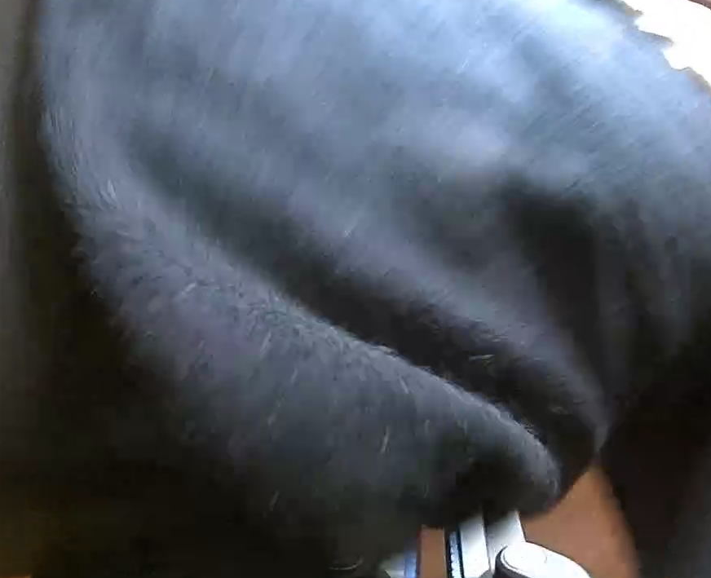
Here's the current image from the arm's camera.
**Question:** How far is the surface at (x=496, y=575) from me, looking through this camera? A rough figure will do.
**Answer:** Approximately 7 cm.

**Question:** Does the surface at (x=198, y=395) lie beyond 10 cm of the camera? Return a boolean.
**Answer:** False

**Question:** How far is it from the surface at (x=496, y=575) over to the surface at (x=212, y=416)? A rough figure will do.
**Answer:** Approximately 5 cm.

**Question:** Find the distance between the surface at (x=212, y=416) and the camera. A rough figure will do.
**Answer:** Approximately 7 cm.

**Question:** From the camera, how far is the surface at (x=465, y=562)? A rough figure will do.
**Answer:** Approximately 7 cm.

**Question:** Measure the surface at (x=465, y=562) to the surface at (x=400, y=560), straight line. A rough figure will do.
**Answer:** Approximately 1 cm.

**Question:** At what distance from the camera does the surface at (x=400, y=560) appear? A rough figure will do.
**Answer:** Approximately 8 cm.

